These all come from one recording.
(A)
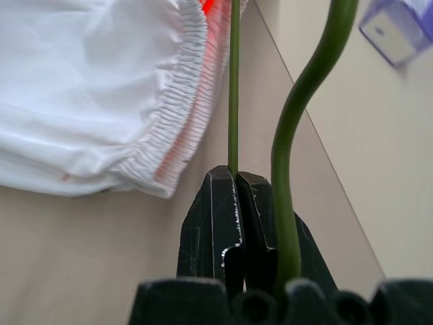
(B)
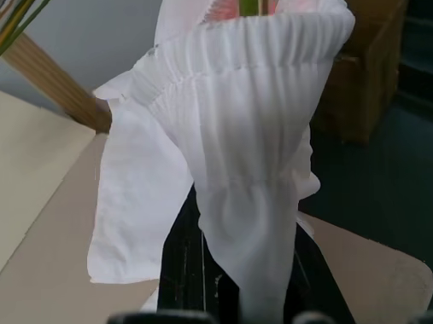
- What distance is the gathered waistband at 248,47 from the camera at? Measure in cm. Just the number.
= 5.9
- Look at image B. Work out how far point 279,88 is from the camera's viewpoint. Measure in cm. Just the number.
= 6.2
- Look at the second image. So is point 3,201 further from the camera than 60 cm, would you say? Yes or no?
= No.
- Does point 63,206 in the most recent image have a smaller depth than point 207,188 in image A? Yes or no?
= No.
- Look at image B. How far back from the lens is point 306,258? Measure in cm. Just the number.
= 6.6
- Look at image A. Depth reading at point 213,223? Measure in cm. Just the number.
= 6.2
